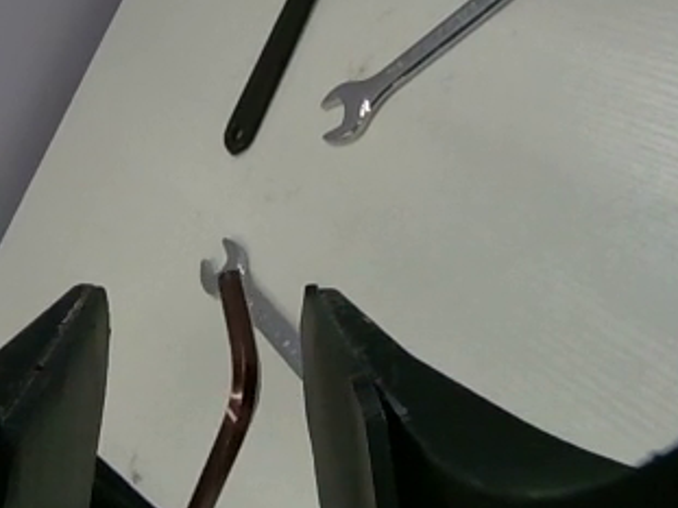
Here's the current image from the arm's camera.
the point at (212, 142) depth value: 21.6 inches
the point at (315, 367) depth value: 5.0 inches
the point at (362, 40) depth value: 19.1 inches
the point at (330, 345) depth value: 4.5 inches
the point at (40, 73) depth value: 27.5 inches
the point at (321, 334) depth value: 4.7 inches
